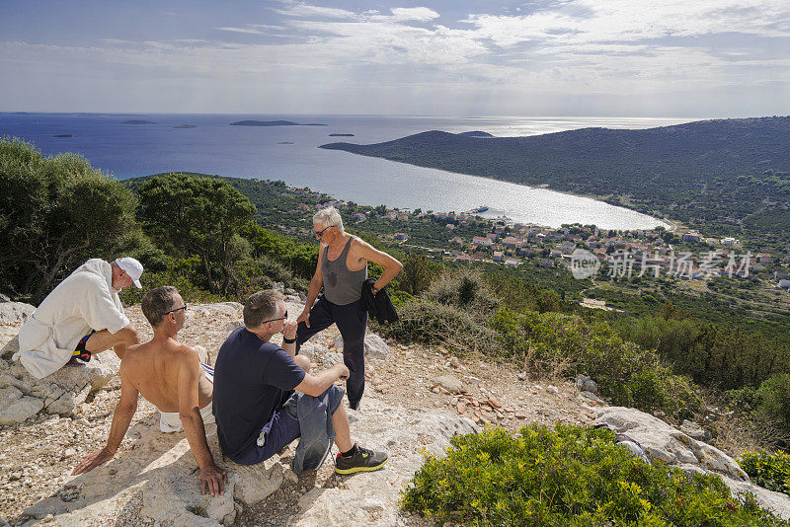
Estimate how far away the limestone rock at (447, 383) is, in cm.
507.8
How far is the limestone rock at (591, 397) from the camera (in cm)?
548.6
